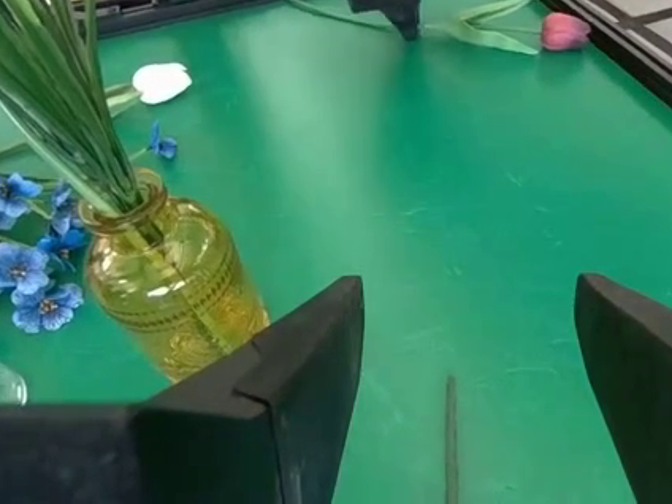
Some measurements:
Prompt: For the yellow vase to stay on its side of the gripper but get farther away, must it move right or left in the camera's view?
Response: Left

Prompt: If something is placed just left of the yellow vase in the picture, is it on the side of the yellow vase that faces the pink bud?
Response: No

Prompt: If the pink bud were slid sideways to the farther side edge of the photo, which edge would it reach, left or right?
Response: Left

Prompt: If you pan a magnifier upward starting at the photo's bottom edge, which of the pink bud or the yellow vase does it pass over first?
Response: The yellow vase

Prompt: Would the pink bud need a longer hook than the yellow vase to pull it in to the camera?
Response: Yes

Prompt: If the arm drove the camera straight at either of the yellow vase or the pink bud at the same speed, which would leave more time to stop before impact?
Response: The pink bud

